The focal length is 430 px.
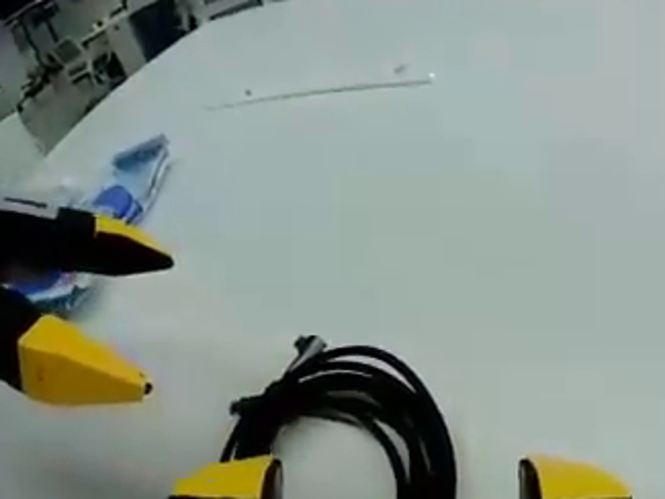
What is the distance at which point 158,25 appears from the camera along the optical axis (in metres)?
3.304

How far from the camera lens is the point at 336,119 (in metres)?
0.405

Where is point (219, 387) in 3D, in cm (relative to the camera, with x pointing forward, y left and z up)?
(23.0, 6.5, -7.7)

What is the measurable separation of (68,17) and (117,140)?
5194mm

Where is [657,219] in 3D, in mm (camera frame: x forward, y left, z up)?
(215, -202, 21)

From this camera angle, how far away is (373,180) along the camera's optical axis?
1.043ft

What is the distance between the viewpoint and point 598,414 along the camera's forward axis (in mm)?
156

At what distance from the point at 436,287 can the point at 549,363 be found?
76 millimetres

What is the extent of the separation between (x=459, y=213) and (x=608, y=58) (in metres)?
0.308

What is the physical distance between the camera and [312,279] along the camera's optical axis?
26.7cm

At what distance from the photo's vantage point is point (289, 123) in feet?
1.400

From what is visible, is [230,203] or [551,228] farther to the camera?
[230,203]

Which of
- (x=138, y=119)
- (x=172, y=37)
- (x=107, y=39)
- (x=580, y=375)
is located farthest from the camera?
(x=107, y=39)

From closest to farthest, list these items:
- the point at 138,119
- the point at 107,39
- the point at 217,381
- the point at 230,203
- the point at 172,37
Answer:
the point at 217,381
the point at 230,203
the point at 138,119
the point at 172,37
the point at 107,39

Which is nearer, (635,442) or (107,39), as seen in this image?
(635,442)

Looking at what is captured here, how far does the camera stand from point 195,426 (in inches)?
8.53

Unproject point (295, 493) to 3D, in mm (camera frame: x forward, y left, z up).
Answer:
(176, 20, -112)

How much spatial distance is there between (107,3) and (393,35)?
517.2 centimetres

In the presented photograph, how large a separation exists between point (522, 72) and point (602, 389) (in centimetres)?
33.8

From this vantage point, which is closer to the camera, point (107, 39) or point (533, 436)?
point (533, 436)

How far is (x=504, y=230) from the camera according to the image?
0.247 m

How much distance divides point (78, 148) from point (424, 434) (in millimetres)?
737

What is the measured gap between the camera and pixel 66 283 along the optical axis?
315 millimetres
